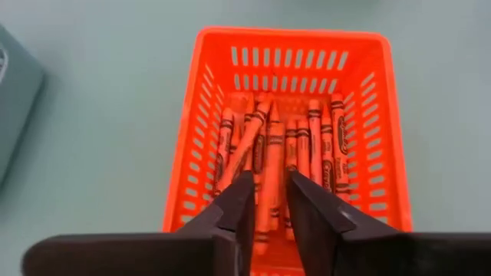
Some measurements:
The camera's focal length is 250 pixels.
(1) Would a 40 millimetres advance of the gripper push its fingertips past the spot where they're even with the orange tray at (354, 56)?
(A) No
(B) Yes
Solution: (A) No
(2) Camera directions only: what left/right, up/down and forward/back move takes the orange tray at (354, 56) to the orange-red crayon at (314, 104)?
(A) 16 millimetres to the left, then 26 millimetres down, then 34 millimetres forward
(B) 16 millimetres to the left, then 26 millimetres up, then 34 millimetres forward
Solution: (A) 16 millimetres to the left, then 26 millimetres down, then 34 millimetres forward
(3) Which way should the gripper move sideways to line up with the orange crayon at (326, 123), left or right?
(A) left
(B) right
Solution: (B) right
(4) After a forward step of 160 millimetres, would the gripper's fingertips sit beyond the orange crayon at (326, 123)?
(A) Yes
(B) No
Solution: (A) Yes
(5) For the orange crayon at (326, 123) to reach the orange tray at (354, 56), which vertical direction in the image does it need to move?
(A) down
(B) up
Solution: (B) up
